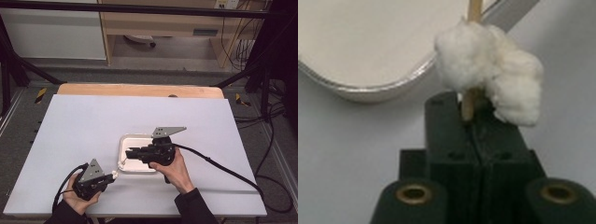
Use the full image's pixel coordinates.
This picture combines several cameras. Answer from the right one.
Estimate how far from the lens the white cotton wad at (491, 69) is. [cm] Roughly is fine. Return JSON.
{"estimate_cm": 9}
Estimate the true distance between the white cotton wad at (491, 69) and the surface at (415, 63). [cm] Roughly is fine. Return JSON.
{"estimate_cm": 9}
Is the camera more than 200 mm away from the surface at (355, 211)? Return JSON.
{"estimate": false}
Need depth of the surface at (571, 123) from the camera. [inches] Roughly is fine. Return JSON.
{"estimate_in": 7}
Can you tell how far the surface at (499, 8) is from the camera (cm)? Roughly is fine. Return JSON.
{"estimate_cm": 20}
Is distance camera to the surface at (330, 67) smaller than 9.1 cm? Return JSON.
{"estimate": false}
